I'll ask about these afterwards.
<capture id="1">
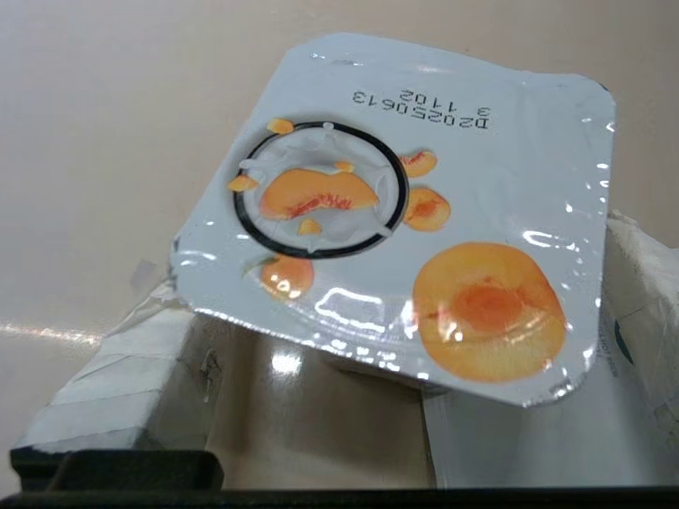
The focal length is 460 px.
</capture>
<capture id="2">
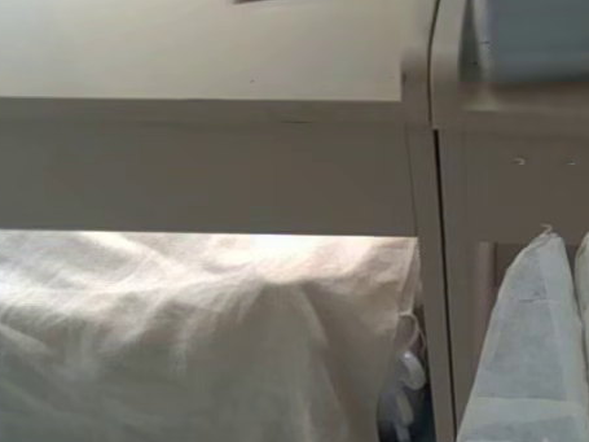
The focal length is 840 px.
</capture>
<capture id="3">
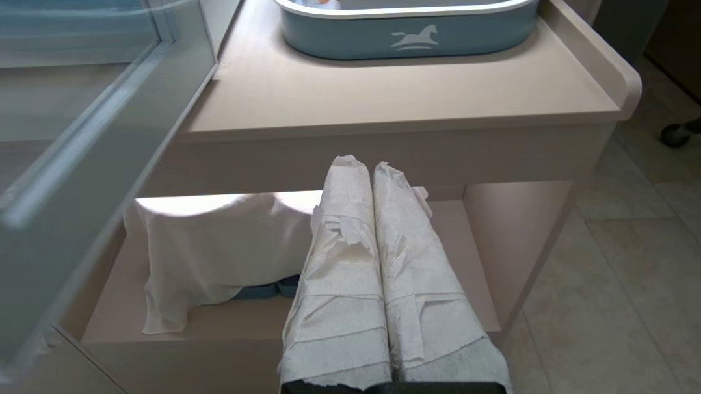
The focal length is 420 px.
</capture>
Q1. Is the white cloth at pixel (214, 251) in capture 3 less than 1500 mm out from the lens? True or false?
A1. True.

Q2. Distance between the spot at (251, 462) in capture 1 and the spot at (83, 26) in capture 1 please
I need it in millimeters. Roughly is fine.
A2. They're about 183 mm apart.

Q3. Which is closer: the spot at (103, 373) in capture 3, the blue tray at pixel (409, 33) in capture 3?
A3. That's the blue tray at pixel (409, 33) in capture 3.

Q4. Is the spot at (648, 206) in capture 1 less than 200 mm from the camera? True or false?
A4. True.

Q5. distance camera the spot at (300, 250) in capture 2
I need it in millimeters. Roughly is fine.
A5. It's roughly 770 mm from the lens.

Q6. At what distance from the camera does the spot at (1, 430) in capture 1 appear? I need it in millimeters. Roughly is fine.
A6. Around 124 mm.

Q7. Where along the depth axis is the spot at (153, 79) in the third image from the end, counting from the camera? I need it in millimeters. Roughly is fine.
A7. Depth: 181 mm.

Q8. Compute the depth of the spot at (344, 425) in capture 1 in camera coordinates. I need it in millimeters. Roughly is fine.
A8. Looks like 118 mm.

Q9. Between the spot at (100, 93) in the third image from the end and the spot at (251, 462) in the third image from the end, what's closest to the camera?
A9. I'd say the spot at (251, 462) in the third image from the end.

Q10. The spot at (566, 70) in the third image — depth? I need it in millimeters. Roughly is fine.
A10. Looks like 497 mm.

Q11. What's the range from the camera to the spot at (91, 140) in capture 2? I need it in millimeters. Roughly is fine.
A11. Approximately 522 mm.

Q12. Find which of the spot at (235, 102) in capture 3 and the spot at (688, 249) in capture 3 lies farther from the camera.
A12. The spot at (688, 249) in capture 3 is deeper.

